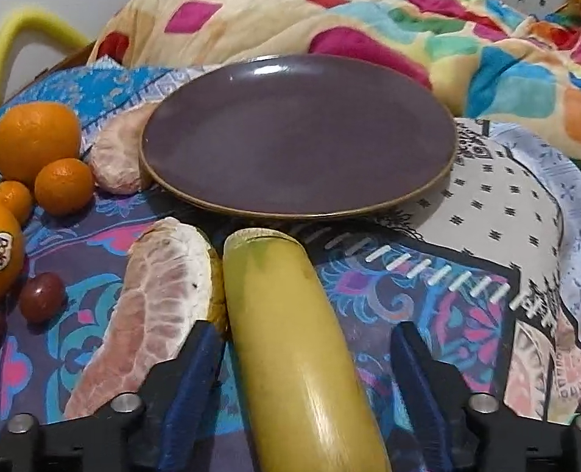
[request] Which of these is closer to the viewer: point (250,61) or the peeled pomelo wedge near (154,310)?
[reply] The peeled pomelo wedge near (154,310), it seems.
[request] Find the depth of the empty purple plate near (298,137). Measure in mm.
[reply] Maybe 228 millimeters.
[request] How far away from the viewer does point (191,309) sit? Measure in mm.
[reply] Its depth is about 132 millimeters.
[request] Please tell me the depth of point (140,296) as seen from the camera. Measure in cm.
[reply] Close to 14.3 centimeters.
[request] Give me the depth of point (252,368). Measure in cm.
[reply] About 11.2 centimeters.
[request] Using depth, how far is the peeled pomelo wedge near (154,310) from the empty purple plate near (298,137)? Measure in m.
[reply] Somewhere around 0.142 meters.
